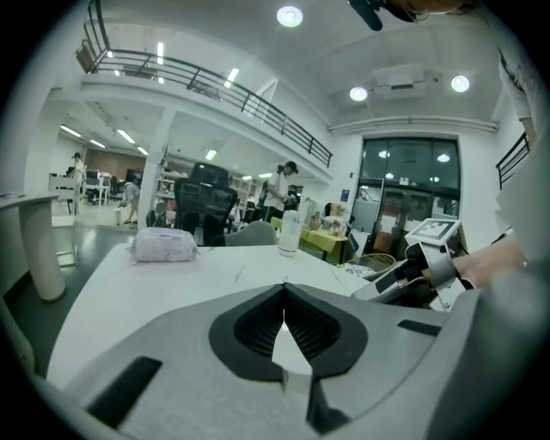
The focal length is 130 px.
Question: What's the difference between how far pixel (385, 249) is and how far pixel (280, 177) is from the camera in m?
Answer: approximately 1.41 m

Question: For this image, determine the depth of pixel (211, 228). In m, please.
Answer: approximately 1.05 m

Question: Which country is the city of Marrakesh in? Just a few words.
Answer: Morocco

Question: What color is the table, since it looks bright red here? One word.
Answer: White

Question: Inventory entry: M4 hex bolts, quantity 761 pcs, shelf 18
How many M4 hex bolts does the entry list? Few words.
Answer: 761 pcs

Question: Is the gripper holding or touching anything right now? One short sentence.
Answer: No object is visible in the gripper's grasp.

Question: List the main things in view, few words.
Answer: Table, soft pack, bottle, office chair, people, railing, ceiling lights

Question: Please report the distance between the lens and the wrapped tissue pack located at (162, 247). In m, please.
Answer: approximately 0.24 m

Question: Identify whichever of the lidded cup located at (290, 232) and pixel (341, 191) lies farther from the camera.
Answer: pixel (341, 191)

